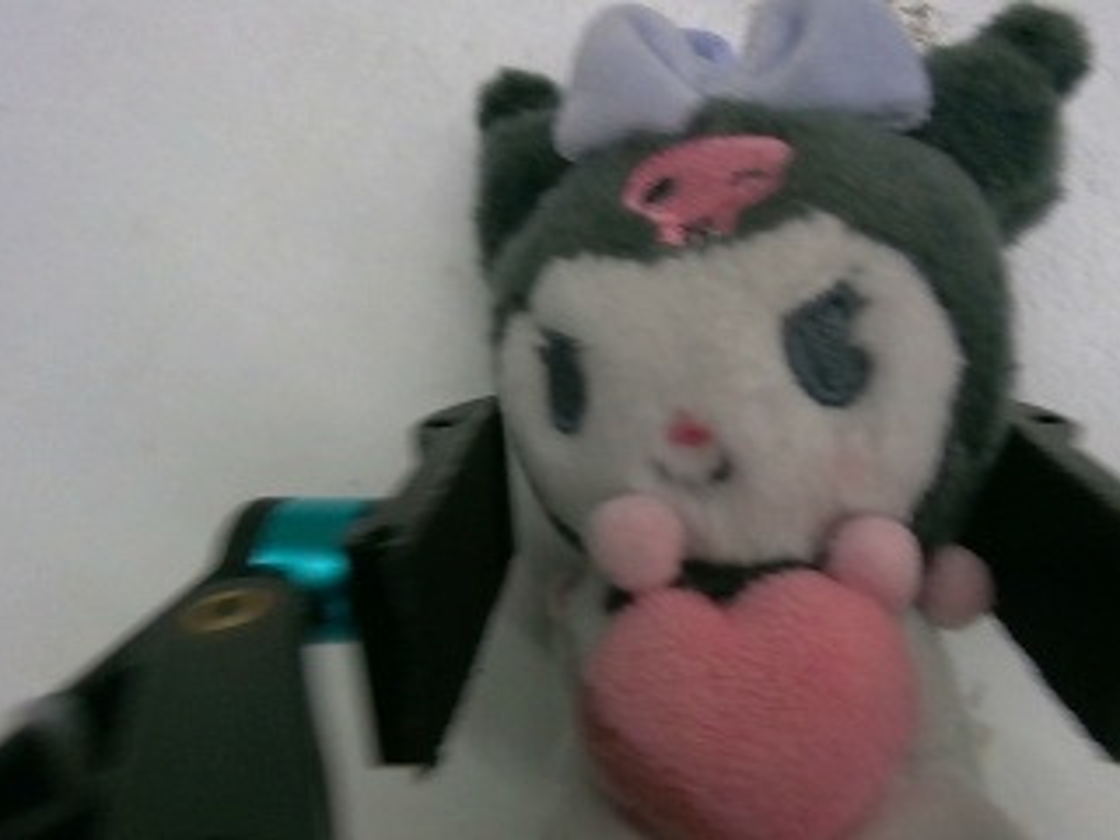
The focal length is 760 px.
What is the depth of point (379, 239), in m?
0.138
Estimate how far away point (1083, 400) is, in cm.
12.3
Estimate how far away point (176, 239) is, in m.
0.141
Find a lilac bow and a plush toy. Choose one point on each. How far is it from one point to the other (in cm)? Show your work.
Lilac bow: pixel (831, 61), depth: about 9.1 cm
Plush toy: pixel (754, 204), depth: about 7.8 cm
Gap across the image: about 2.4 cm
Depth gap = 9.1 - 7.8 = 1.3 cm
Total distance = sqrt(gap across the image^2 + depth gap^2) = sqrt(2.4^2 + 1.3^2) = 2.7 cm
